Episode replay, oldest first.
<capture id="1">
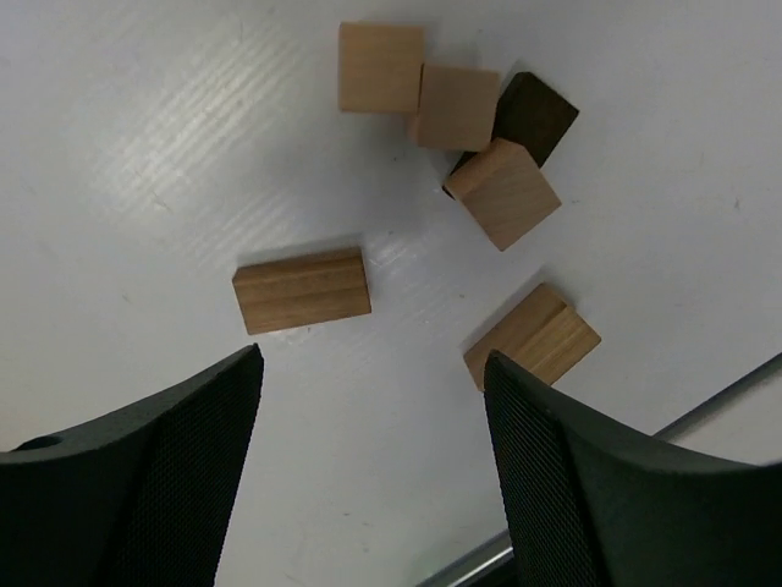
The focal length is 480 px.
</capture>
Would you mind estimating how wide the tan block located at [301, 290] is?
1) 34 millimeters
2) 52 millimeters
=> 1
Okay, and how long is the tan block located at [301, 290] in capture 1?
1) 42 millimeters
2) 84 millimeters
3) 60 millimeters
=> 3
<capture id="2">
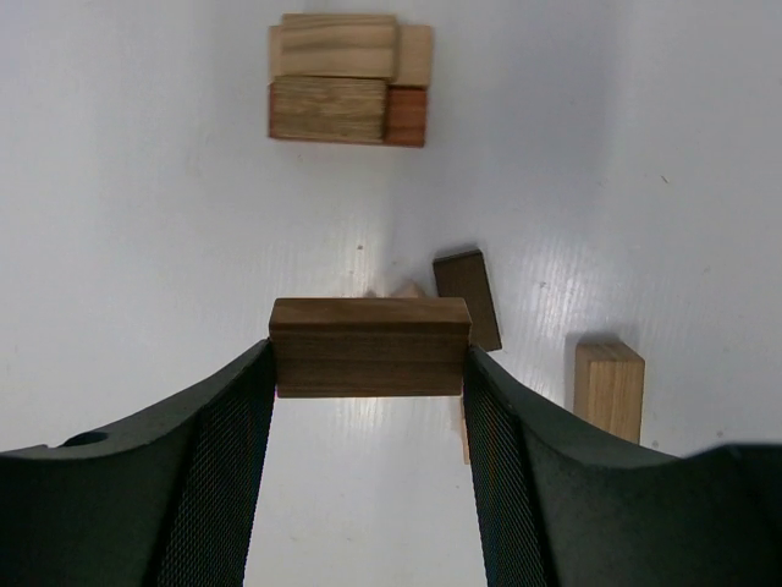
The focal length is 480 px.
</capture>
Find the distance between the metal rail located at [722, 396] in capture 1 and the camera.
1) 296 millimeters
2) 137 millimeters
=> 1
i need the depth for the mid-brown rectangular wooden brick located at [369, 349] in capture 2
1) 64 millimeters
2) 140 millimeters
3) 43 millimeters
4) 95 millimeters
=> 2
